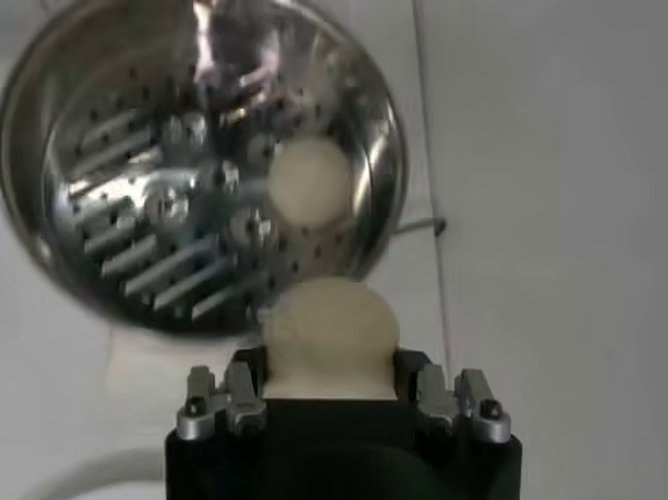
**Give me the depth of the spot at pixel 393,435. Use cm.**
approximately 15.0 cm

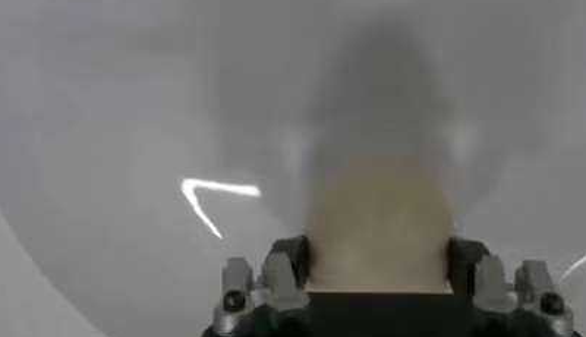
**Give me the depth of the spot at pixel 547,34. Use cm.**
approximately 21.6 cm

